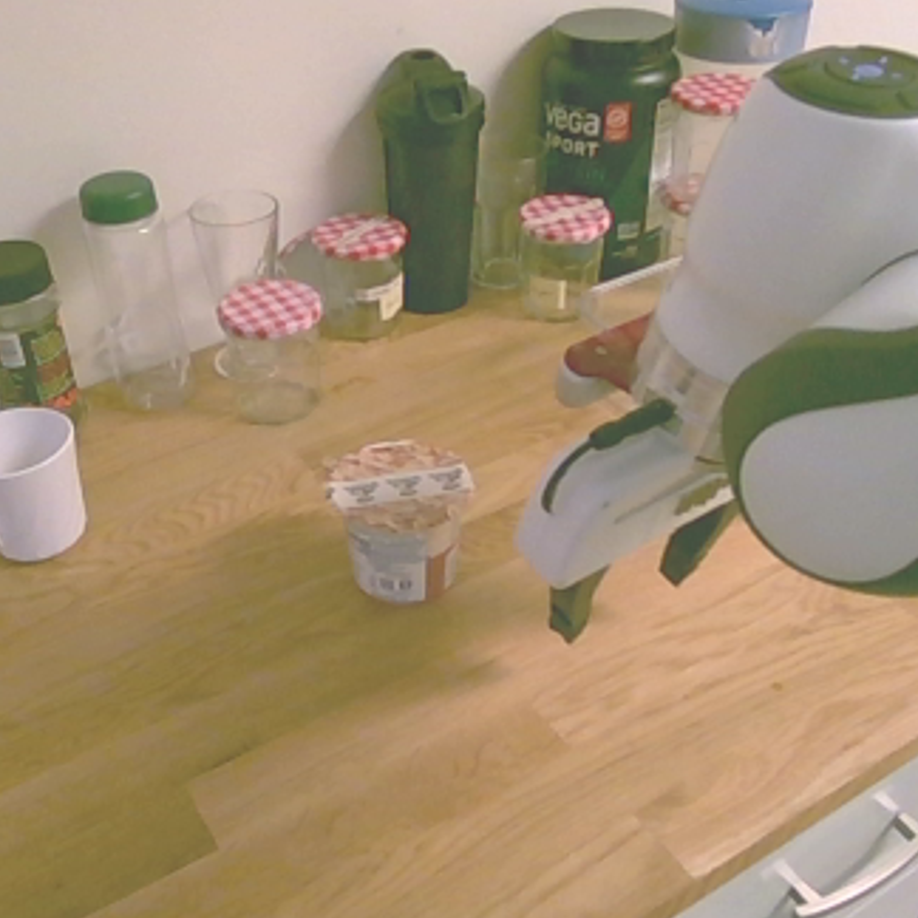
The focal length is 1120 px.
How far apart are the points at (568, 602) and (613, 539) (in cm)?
8.6
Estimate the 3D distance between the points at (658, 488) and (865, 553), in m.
0.178
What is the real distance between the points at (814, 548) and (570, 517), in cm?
14.9
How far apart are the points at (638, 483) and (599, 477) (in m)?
0.022
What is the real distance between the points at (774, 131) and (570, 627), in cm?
31.4
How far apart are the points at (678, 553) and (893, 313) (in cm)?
31.6
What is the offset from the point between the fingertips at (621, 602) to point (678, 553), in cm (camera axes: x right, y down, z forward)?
3.5, -2.9, 0.0
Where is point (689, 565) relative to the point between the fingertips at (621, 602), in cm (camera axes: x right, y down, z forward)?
4.0, -2.3, -0.5
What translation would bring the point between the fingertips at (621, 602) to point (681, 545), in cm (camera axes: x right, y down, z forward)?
3.5, -3.5, -0.5
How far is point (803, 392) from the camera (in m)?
0.372
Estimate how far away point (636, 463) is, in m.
0.520
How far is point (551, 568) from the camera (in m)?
0.544
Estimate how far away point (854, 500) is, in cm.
36.5
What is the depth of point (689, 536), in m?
0.666
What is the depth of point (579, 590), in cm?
60.8
